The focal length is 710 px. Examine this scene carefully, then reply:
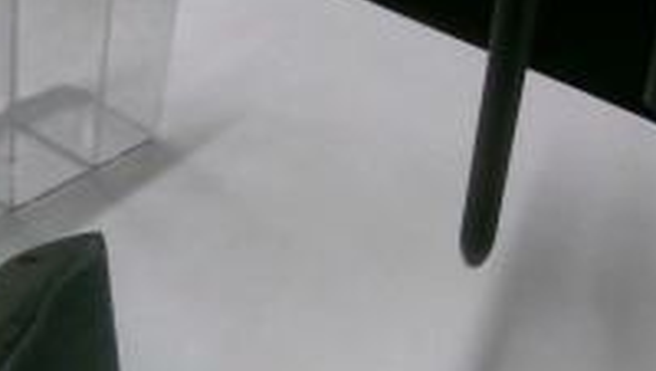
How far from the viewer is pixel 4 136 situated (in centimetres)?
23.3

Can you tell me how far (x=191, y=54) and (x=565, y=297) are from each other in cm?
23.4

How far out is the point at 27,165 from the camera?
0.250 m

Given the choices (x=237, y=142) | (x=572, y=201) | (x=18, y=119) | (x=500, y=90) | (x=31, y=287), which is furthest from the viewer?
(x=572, y=201)

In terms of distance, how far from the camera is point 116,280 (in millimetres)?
242

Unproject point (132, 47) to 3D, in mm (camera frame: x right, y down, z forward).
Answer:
(-73, -51, 271)

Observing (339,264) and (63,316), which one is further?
(339,264)

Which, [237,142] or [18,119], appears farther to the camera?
[237,142]

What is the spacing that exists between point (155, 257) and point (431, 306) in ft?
0.346

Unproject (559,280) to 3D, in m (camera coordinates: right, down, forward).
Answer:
(0.102, 0.042, 0.311)

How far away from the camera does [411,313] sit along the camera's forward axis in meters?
0.268

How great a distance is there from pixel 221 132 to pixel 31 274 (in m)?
0.256

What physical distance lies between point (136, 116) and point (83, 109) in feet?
0.110

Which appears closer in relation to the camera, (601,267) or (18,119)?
(18,119)

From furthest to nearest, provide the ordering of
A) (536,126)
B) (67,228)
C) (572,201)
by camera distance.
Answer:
(536,126) → (572,201) → (67,228)

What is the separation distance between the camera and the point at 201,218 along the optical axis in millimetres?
283

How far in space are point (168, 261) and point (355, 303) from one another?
70 mm

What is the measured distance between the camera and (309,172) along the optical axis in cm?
33.0

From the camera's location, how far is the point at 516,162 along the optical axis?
0.393m

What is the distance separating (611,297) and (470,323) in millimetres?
80

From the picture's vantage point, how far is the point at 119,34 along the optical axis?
10.27 inches

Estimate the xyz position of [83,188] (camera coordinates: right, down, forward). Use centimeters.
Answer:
(-9.5, 0.2, 27.9)

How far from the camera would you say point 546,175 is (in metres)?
0.390
